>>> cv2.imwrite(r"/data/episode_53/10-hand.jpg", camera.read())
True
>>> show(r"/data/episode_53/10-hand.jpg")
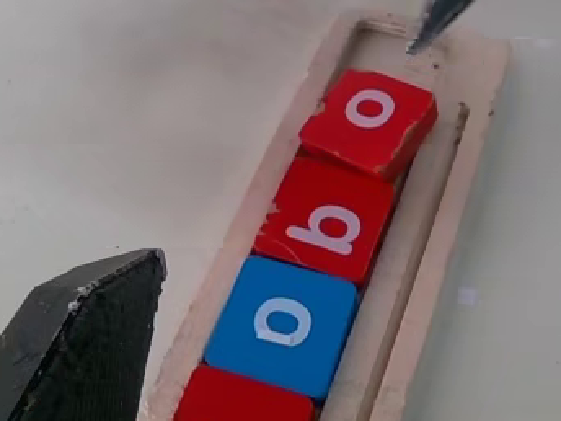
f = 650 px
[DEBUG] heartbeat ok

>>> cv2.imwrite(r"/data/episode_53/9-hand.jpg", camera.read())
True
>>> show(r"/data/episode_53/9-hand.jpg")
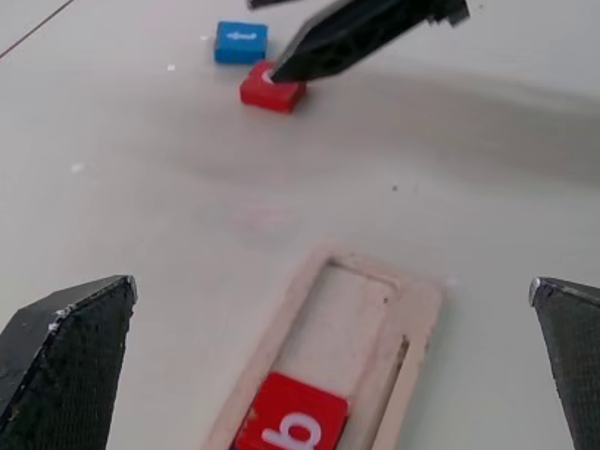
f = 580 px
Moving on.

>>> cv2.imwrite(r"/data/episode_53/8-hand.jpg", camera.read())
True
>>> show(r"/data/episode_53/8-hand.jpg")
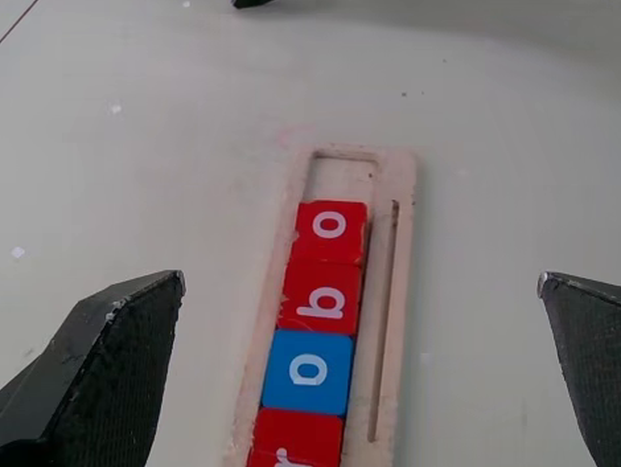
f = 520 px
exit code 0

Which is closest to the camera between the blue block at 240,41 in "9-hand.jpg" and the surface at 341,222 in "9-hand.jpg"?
The surface at 341,222 in "9-hand.jpg"
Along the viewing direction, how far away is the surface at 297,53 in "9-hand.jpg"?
28.0cm
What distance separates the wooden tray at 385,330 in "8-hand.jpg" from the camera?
21.0cm
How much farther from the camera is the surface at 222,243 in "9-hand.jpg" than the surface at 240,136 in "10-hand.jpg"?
5.5cm
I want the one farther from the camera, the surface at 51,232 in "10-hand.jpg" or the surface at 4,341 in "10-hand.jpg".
The surface at 51,232 in "10-hand.jpg"
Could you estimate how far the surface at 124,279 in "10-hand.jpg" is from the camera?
8.7cm
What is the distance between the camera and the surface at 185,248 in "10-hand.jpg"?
18.3cm
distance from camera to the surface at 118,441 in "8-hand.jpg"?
7.1cm
